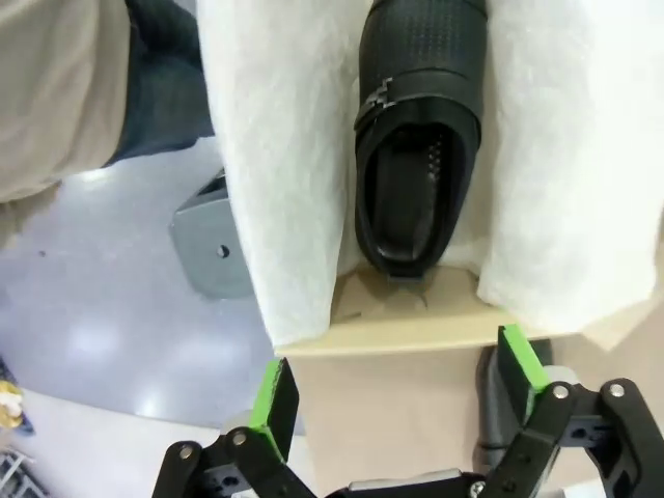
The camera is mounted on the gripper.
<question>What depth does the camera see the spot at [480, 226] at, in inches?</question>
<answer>12</answer>
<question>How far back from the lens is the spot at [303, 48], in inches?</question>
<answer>8</answer>
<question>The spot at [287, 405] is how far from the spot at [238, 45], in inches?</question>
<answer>7</answer>
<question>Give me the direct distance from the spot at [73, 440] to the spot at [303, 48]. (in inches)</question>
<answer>121</answer>
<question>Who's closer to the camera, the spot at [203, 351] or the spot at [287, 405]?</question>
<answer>spot at [287, 405]</answer>
